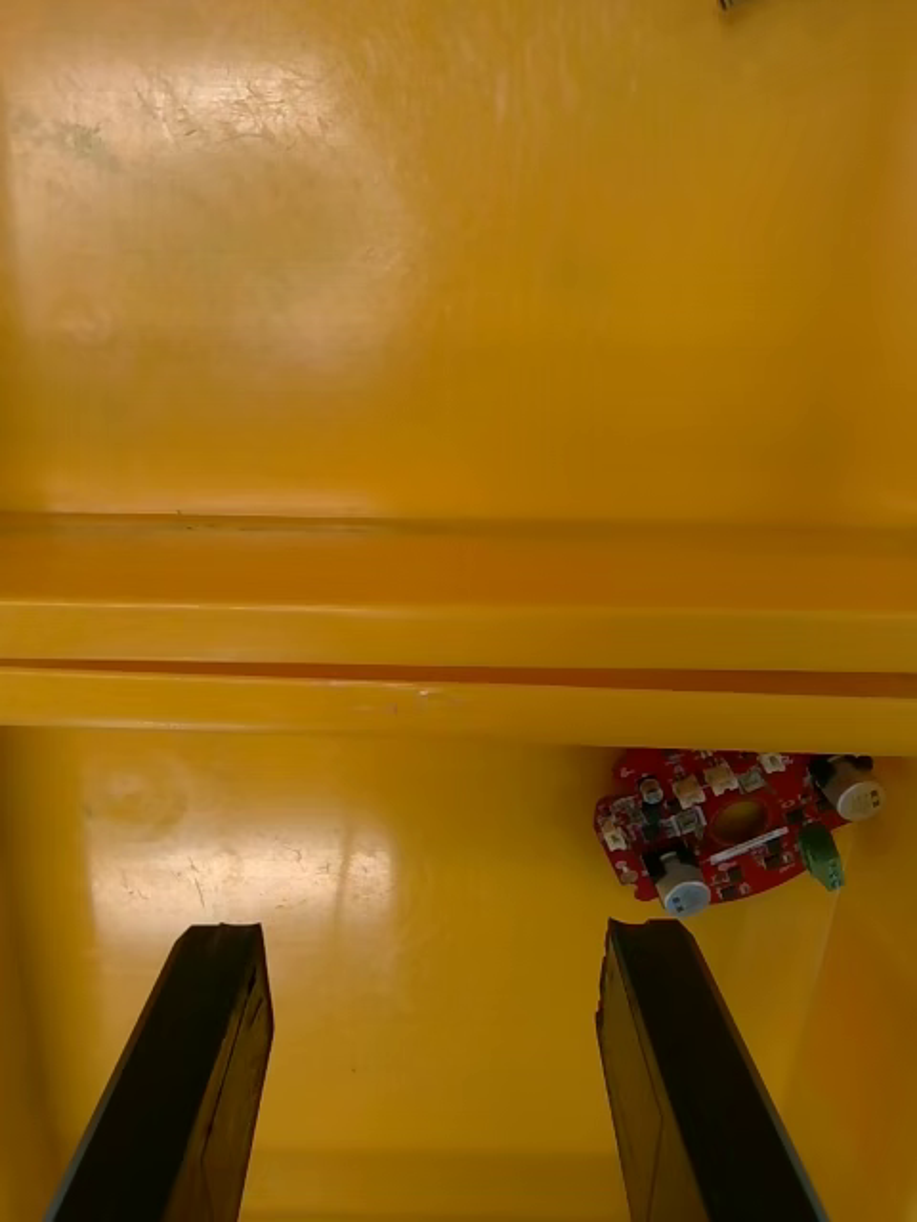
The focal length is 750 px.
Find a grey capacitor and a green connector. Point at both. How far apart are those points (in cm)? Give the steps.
Grey capacitor: pixel (679, 888), depth ≈ 24.3 cm
Green connector: pixel (816, 846), depth ≈ 25.2 cm
Offset in the image plane ≈ 5.1 cm
Depth offset = 25.2 - 24.3 = 0.9 cm
Distance = √(offset in the image plane² + depth offset²) = √(5.1² + 0.9²) = 5.2 cm
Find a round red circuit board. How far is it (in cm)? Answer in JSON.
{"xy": [744, 825], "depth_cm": 25.6}
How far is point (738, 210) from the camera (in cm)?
20.2
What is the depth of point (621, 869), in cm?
25.7
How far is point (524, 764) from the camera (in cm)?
25.4
